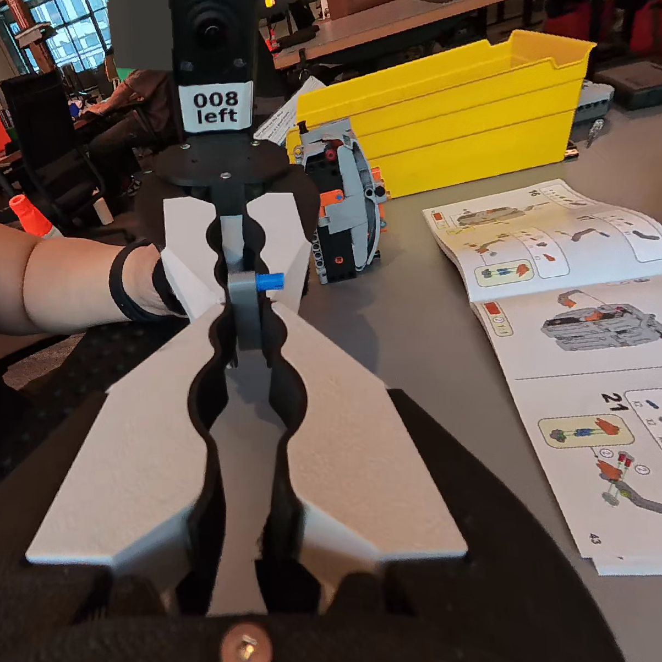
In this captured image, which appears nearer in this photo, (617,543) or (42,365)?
(617,543)

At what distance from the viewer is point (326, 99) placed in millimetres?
639

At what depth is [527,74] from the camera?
0.453 metres

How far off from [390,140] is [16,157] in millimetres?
2696

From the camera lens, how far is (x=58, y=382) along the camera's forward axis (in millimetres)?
312

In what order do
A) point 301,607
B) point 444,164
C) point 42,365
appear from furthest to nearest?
point 444,164, point 42,365, point 301,607

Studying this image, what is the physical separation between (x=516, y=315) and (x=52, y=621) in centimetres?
29.8

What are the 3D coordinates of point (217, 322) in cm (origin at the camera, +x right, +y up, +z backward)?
(-3.2, 0.3, -11.7)

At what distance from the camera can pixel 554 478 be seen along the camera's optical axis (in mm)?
218

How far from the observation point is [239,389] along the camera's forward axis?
304mm

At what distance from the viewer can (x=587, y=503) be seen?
8.13 inches

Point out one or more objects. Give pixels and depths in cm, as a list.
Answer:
- grey toy beam [245,305]: 13.6 cm
- yellow bin [442,122]: 47.7 cm
- open instruction booklet [639,387]: 25.3 cm
- partly built model [348,212]: 36.3 cm
- blue pin [271,280]: 13.9 cm

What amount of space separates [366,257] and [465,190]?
17.6 cm

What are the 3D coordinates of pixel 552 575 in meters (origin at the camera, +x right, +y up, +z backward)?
(0.030, -0.034, -0.067)

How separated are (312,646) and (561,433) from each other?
0.715 feet

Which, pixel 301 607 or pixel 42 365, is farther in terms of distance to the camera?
pixel 42 365

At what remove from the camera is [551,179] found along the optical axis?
482 mm

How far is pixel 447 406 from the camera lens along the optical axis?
0.866 ft
